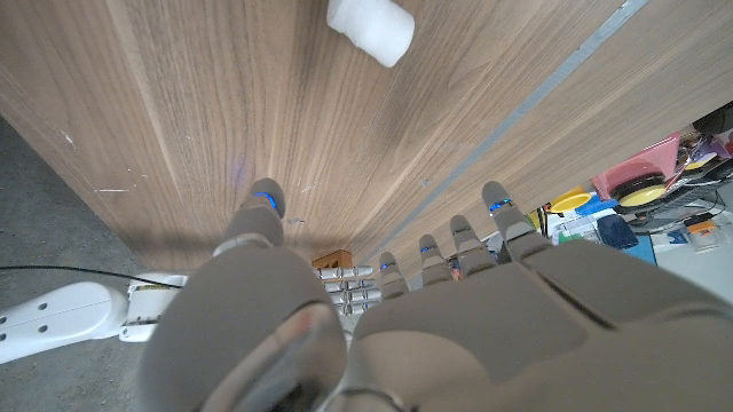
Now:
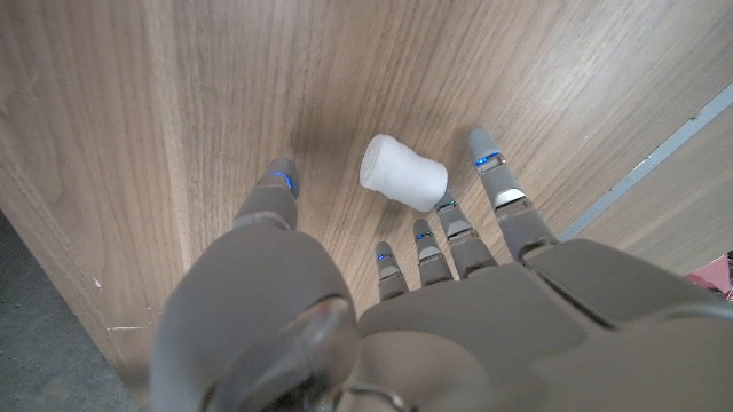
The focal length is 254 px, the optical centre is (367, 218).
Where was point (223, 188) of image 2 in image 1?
[170, 21]
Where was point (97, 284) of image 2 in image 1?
[69, 139]
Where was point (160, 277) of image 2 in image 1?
[131, 134]
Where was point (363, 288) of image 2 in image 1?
[334, 156]
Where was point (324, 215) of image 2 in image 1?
[286, 65]
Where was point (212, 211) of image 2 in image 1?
[165, 52]
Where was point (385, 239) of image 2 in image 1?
[351, 99]
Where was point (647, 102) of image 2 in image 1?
out of view
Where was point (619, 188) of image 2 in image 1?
[587, 47]
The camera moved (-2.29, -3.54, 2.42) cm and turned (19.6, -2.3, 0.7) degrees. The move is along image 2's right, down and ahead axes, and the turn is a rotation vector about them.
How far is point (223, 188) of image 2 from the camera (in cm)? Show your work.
In image 1: (170, 21)
Lens distortion: small, but non-square pixels can throw off triangulation
Depth ≈ 18.4 cm
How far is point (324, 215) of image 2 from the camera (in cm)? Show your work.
In image 1: (286, 65)
Lens distortion: small, but non-square pixels can throw off triangulation
Depth ≈ 21.2 cm
